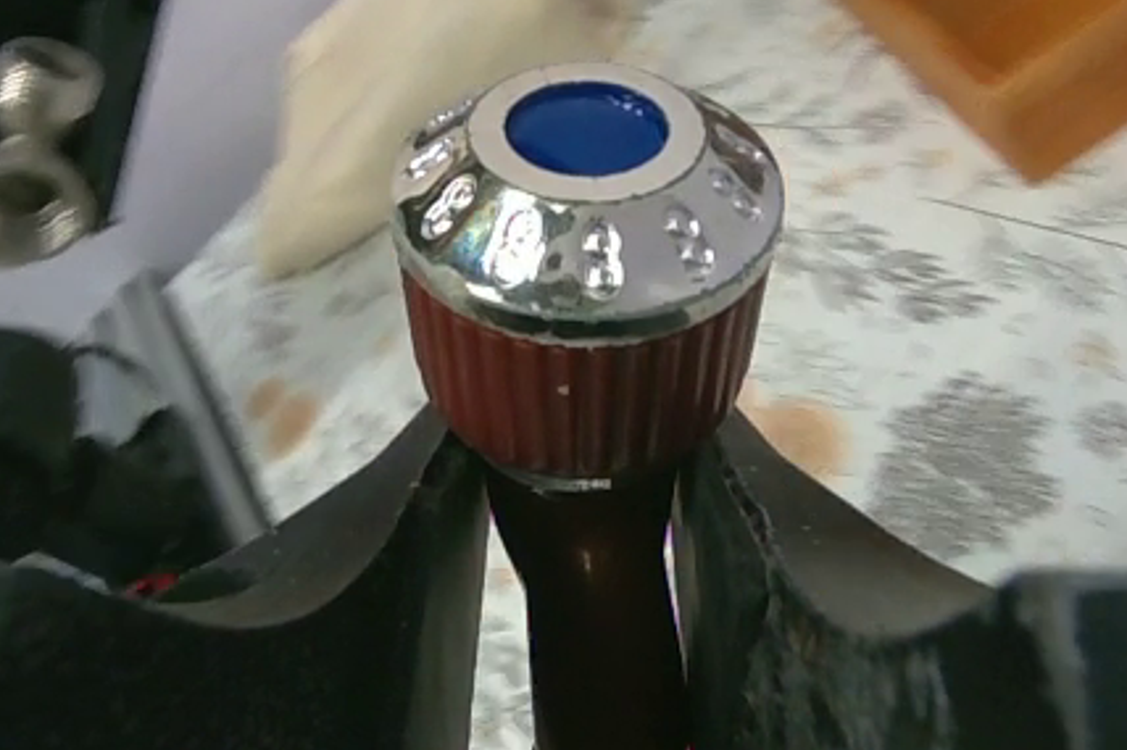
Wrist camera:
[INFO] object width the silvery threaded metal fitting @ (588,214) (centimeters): 3.4
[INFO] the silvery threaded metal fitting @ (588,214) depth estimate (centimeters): 8.8
